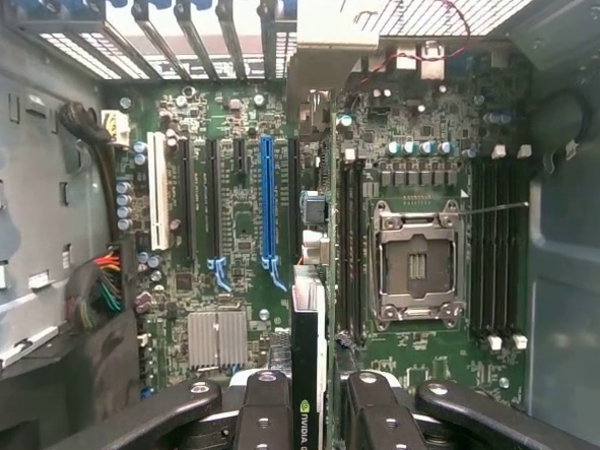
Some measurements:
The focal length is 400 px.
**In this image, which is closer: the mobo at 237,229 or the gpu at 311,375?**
gpu

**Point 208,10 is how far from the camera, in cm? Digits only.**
18.9

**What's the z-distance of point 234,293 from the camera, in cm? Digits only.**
31.1

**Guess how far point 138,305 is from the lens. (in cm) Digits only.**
29.8

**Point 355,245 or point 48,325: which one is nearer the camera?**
point 48,325

